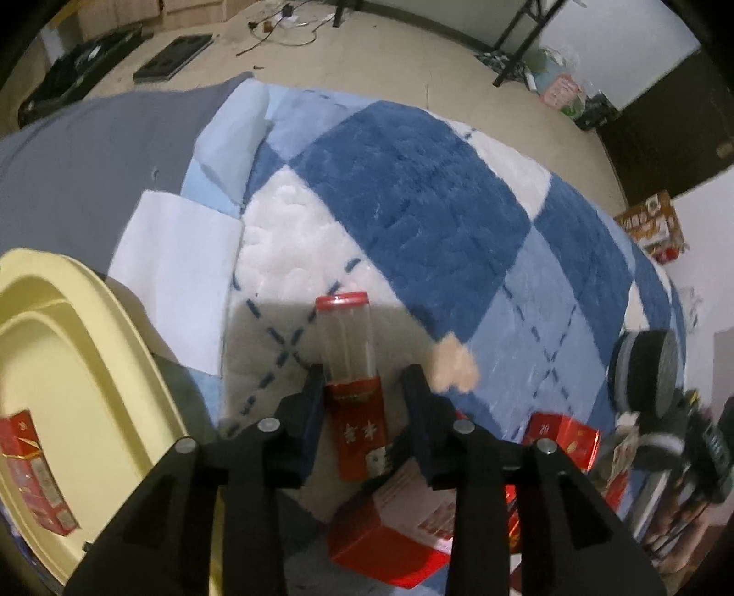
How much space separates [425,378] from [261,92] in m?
0.156

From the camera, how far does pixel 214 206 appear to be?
0.311 feet

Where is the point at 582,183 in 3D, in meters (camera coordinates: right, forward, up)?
(1.043, 0.947, 0.558)

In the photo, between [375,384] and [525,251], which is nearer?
[375,384]

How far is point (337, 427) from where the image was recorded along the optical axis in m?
0.095

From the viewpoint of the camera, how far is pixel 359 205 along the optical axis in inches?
4.29

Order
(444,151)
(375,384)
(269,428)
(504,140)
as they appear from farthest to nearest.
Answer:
1. (504,140)
2. (444,151)
3. (375,384)
4. (269,428)

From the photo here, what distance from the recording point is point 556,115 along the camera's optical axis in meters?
1.049

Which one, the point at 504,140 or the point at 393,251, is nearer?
the point at 393,251

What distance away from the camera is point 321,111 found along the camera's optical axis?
0.114 meters

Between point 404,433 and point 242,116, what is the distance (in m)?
0.158

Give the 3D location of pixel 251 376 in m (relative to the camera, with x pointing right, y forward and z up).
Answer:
(-0.040, 0.093, -0.027)

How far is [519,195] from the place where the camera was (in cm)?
13.0

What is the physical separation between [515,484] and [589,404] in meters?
0.114

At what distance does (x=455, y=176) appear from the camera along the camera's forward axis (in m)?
0.123

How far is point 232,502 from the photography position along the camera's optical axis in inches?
1.87

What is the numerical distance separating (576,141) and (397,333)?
5.763 ft
